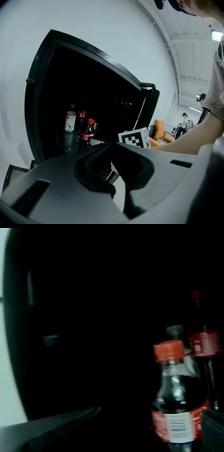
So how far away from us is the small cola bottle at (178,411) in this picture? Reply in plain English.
The camera is 12.0 cm from the small cola bottle at (178,411).
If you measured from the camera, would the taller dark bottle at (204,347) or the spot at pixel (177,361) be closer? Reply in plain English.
The spot at pixel (177,361), by the look of it.
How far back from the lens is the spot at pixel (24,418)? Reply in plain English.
Looks like 20.4 cm.
